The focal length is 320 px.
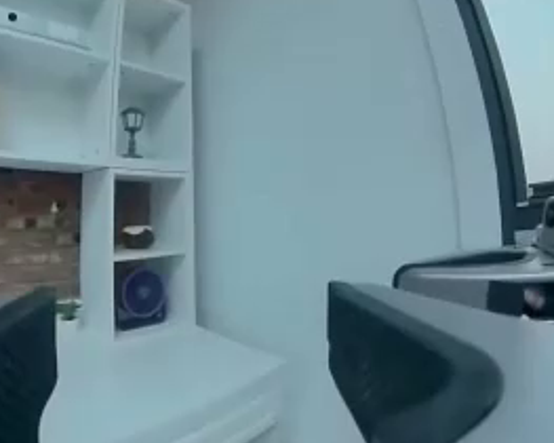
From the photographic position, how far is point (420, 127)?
0.816 meters

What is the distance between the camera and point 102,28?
0.831 meters

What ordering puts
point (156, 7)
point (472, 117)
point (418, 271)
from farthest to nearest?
point (156, 7) → point (472, 117) → point (418, 271)

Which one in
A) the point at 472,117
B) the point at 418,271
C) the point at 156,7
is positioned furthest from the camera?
the point at 156,7

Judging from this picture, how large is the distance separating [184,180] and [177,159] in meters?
0.084

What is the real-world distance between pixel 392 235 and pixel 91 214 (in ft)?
2.890

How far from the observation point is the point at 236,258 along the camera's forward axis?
3.850 feet

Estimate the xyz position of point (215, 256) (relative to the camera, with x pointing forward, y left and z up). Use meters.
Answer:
(1.229, 0.228, -0.137)

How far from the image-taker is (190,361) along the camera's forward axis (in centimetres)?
83.6

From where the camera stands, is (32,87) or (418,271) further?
(32,87)

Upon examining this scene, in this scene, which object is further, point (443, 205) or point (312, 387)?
point (312, 387)

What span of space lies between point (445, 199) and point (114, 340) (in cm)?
96.9

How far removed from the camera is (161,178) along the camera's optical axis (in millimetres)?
1019

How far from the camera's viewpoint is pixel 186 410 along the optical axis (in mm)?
634

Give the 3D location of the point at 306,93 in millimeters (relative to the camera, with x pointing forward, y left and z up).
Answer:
(988, -107, 404)

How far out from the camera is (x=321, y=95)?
0.960m

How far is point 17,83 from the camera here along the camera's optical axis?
2.445 ft

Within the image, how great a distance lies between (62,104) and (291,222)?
0.885 metres

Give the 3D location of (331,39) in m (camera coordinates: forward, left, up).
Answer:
(0.924, -0.198, 0.566)

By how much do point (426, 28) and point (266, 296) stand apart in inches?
36.96

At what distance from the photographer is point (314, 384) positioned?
100.6 cm

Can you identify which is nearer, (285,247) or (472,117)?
(472,117)

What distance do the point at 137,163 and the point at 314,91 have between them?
0.604m
